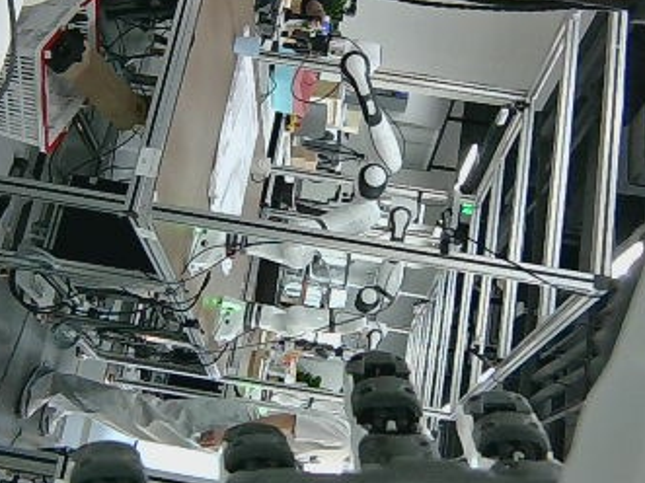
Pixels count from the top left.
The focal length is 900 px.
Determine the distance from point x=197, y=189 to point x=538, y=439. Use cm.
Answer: 259
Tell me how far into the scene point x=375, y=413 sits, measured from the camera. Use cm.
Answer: 21
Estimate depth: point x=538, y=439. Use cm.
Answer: 22
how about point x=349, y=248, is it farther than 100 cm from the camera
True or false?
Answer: true
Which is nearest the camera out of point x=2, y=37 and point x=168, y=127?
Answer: point x=2, y=37
